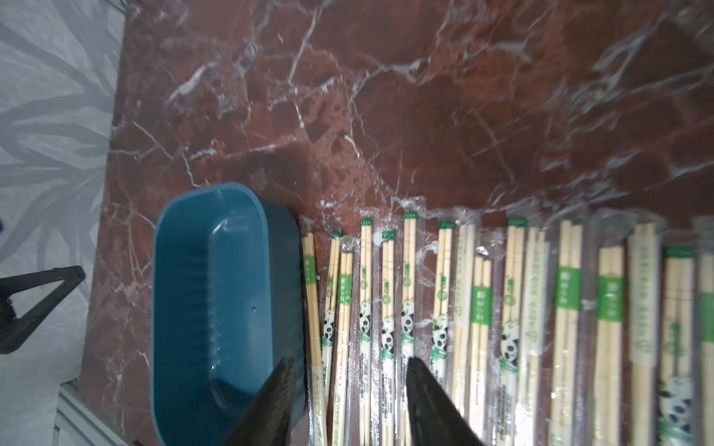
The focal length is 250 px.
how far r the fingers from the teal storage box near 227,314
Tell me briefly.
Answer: From the end effector fingertips to the teal storage box near 227,314 it is 0.265 metres.
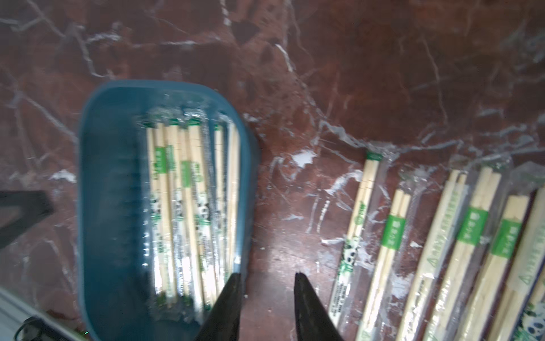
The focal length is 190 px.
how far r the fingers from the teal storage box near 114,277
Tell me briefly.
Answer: From the end effector fingertips to the teal storage box near 114,277 it is 0.214 metres.
